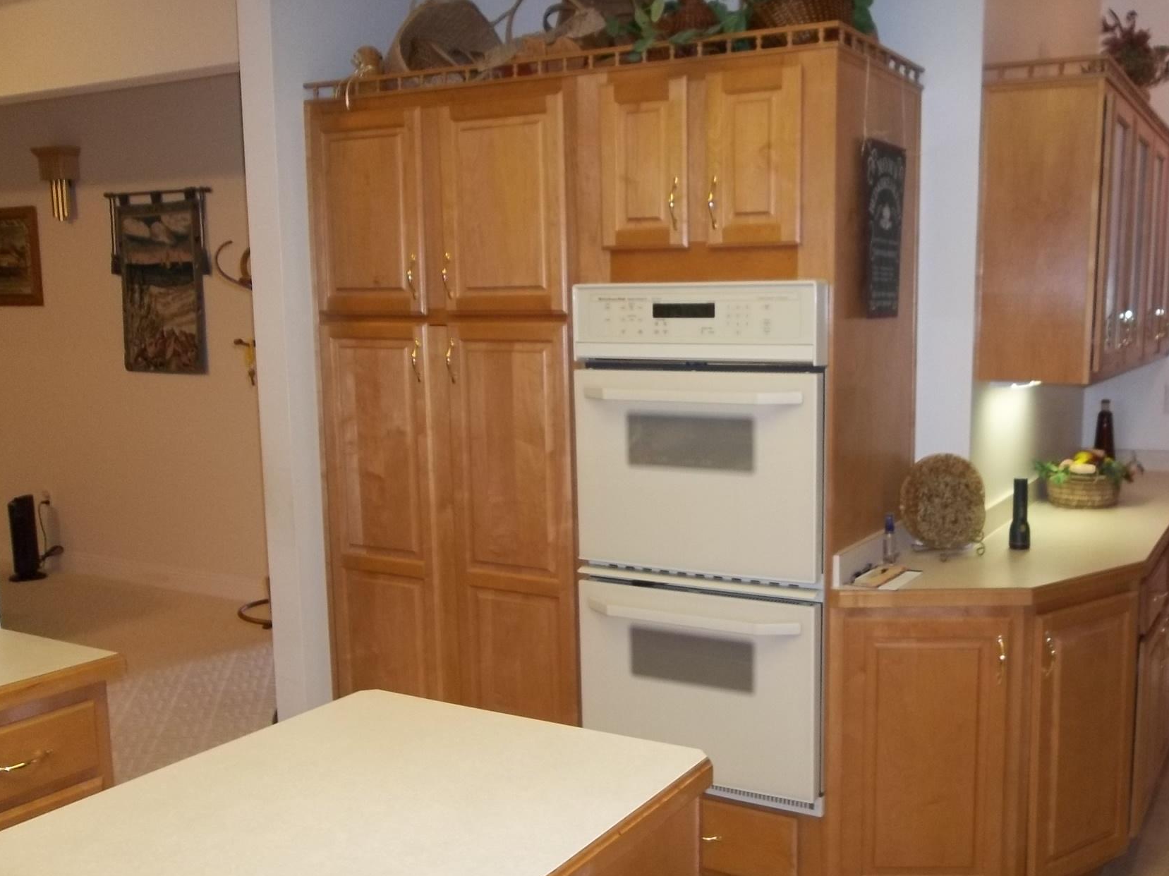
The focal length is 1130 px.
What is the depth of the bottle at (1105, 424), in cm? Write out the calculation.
Edges: (1104, 398), (1107, 456)
True size ≈ 21.8 cm
Size in the image = √((1107 - 1104)² + (456 - 398)²) = 58 px
Distance from the camera = focal length · true size / size in the image = 1130 · 21.8 / 58 = 424.7 cm
